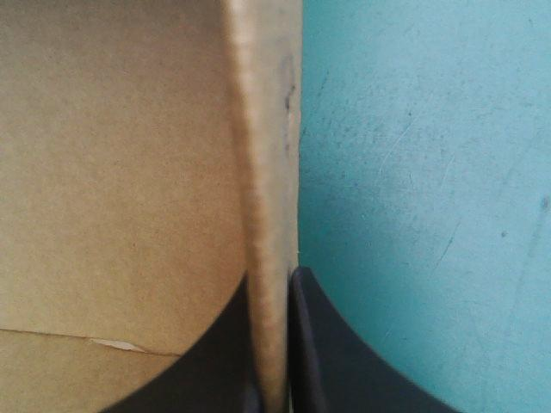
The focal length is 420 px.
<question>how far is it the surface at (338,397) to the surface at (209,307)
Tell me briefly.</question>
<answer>124 mm or so.</answer>
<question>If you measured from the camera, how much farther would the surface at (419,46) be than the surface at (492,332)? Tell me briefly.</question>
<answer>It's 47 mm deeper.</answer>
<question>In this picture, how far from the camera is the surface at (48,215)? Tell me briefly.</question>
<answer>The surface at (48,215) sits about 181 mm away.</answer>
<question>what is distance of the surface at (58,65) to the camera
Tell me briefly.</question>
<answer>Close to 160 mm.</answer>
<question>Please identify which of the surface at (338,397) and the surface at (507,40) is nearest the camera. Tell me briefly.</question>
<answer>Going with the surface at (338,397).</answer>
